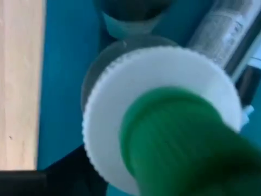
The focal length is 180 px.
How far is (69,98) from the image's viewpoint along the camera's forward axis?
0.129 meters

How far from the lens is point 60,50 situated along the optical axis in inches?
4.90

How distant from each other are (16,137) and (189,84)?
0.456ft

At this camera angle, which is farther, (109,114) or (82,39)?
(82,39)

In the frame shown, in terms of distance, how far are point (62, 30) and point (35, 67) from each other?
3.4cm

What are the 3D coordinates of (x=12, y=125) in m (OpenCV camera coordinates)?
(-0.091, 0.021, 0.133)

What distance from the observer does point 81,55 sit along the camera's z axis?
123 millimetres

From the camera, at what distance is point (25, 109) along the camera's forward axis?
132 mm

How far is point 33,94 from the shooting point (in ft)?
0.428

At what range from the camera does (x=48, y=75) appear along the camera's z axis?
0.419 ft

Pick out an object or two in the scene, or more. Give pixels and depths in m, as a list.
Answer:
- white cap (107, 122): 0.054 m

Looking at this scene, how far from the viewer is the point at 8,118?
0.433 ft

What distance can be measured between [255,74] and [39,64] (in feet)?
0.480

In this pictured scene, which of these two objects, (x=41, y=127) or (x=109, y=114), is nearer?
(x=109, y=114)

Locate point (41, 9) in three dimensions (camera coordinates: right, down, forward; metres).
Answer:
(-0.062, -0.061, 0.120)

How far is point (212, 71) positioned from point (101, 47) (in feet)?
0.273

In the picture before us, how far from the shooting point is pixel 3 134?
0.439 ft

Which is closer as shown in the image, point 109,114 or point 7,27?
point 109,114
